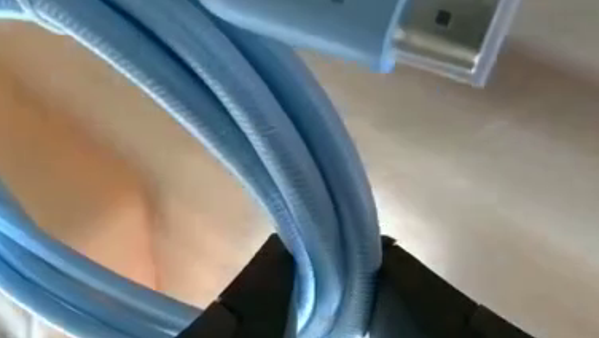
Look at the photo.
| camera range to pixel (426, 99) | 11.6 cm |
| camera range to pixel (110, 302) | 13.4 cm |
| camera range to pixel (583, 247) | 11.2 cm |
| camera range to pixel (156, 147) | 21.1 cm |
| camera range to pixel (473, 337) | 6.4 cm |
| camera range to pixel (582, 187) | 10.4 cm |
